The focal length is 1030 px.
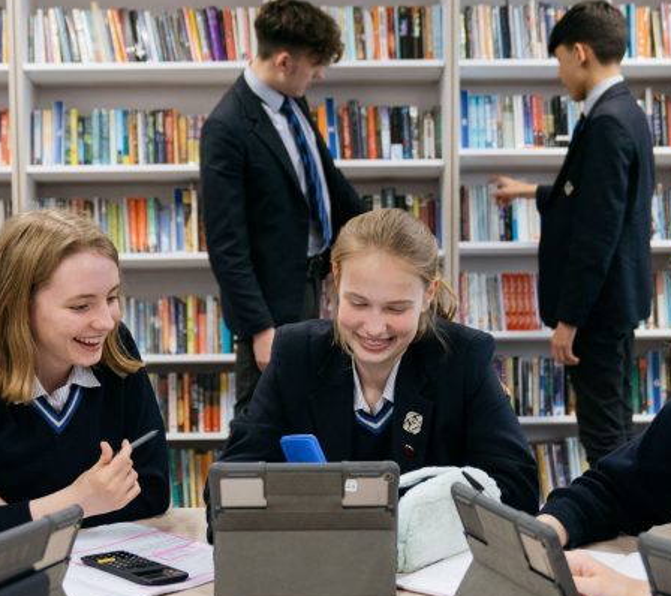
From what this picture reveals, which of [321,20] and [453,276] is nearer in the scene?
[321,20]

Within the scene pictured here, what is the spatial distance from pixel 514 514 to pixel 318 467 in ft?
0.97

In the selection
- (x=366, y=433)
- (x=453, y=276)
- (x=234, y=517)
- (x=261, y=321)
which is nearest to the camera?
(x=234, y=517)

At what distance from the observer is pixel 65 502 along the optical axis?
1.59 meters

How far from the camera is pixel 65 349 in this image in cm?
180

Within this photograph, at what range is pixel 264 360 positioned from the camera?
10.2ft

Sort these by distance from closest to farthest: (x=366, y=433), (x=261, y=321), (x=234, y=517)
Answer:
(x=234, y=517) → (x=366, y=433) → (x=261, y=321)

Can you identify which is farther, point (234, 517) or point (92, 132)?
point (92, 132)

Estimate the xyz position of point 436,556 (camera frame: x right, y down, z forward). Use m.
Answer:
(0.14, 0.37, 1.46)

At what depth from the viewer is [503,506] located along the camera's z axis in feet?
3.69

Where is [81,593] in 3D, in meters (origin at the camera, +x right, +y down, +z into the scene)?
(-0.33, 0.39, 1.33)

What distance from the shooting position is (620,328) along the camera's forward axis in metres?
3.30

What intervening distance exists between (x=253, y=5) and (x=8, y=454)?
9.54 ft

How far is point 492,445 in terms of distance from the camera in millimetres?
1849

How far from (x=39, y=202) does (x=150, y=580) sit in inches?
120

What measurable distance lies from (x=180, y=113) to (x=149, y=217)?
0.44 metres

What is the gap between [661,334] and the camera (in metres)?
4.09

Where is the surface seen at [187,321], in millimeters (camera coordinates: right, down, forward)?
(-596, 94, 4132)

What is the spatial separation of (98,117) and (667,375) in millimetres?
2501

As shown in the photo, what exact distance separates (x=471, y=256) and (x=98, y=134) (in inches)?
62.6

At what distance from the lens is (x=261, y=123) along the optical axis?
3186 mm

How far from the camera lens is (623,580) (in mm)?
1223

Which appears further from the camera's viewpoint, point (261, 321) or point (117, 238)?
point (117, 238)
